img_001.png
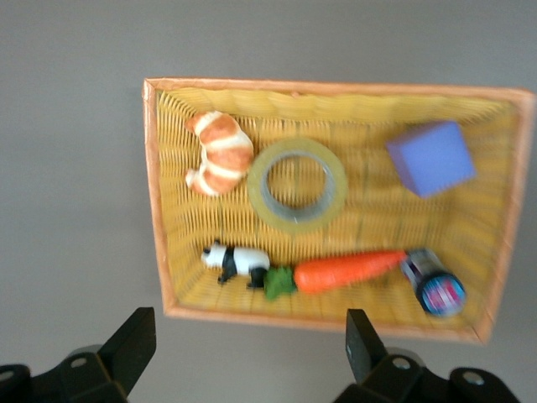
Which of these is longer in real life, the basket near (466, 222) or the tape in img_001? basket
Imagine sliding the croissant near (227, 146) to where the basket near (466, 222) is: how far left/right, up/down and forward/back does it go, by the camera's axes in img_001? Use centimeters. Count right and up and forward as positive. 28.4, -8.6, 2.5
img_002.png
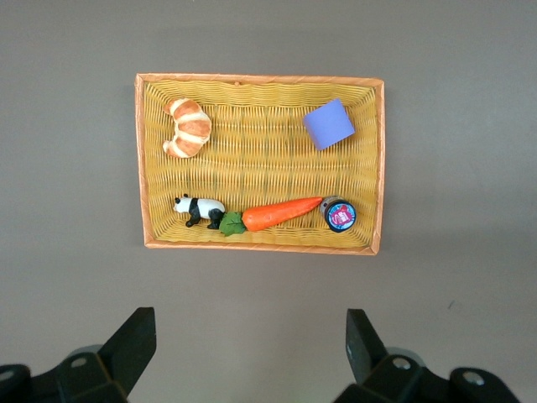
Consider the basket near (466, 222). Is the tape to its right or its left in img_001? left
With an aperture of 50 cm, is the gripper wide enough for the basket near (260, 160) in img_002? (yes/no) yes
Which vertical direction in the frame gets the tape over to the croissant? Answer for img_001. up
